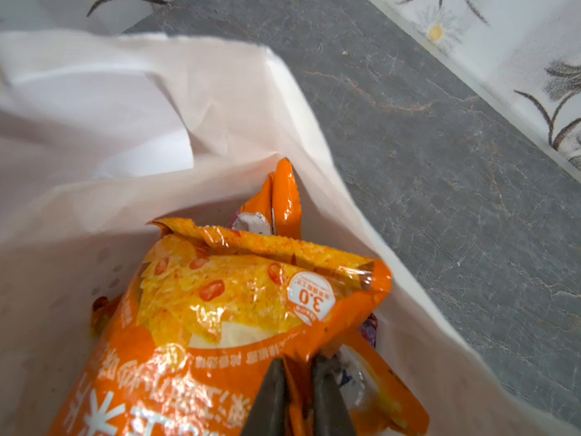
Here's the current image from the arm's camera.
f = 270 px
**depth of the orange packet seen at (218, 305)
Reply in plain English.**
Along the camera's viewing axis, the orange packet seen at (218, 305) is 102mm out.

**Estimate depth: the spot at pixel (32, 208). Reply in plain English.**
In camera coordinates, the spot at pixel (32, 208) has a depth of 104mm.

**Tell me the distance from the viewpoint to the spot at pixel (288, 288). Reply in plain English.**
Looking through the camera, the spot at pixel (288, 288) is about 99mm away.

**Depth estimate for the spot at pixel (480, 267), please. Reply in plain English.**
From the lens, the spot at pixel (480, 267) is about 316mm away.

